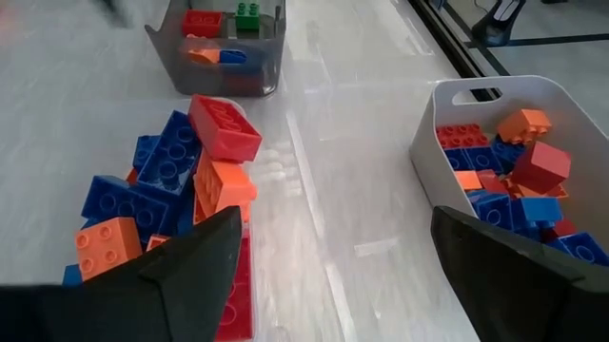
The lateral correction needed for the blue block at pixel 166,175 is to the left.
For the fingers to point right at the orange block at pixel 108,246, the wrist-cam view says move down.
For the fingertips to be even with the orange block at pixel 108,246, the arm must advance 7 cm.
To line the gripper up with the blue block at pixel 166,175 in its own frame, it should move 11 cm left and 3 cm down.
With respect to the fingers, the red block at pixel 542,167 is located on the right.
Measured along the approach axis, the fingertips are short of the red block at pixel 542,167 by 15 cm.
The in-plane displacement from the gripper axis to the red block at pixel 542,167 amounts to 19 cm right and 3 cm down.
